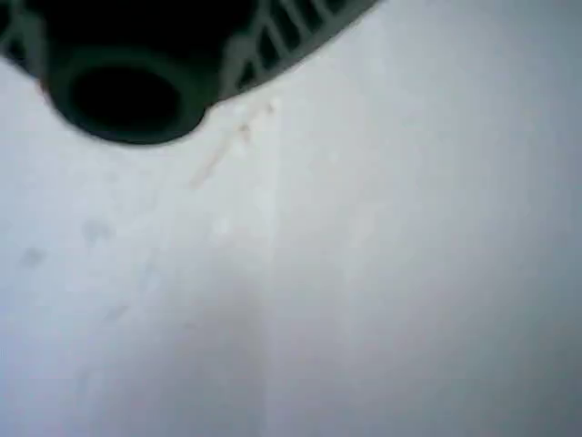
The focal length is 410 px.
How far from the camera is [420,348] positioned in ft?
0.725

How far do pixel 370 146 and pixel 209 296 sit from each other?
0.358 feet

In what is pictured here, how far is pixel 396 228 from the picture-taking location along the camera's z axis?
20.4 cm

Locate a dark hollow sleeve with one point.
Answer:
(127, 96)

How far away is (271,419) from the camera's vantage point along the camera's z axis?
22.8 cm

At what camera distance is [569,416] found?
23.5 centimetres

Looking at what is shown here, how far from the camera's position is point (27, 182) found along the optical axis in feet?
0.634

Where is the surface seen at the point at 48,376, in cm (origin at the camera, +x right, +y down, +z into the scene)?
(-12.5, 8.6, 21.8)

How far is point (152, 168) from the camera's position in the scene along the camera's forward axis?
0.194 meters

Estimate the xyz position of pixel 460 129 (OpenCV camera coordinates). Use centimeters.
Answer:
(8.2, -3.8, 19.3)

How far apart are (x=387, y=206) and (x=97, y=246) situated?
14.3cm

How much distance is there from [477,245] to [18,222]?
0.224 metres

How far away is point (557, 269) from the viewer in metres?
0.212

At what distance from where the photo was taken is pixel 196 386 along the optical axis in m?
0.222

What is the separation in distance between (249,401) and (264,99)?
6.26 inches
